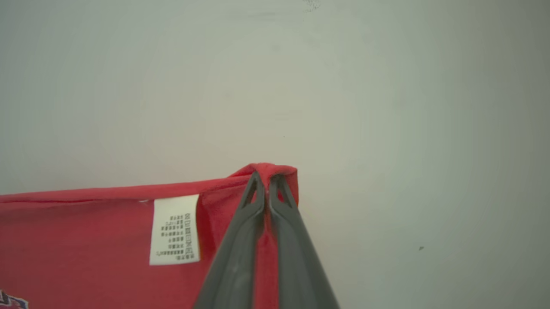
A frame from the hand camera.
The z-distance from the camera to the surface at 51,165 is 9.6 in.
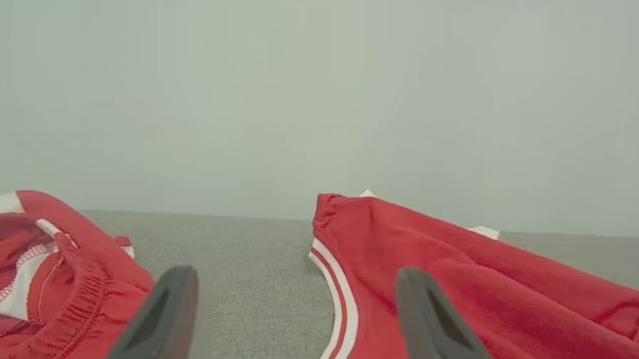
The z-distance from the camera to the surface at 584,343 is 10.6 in.
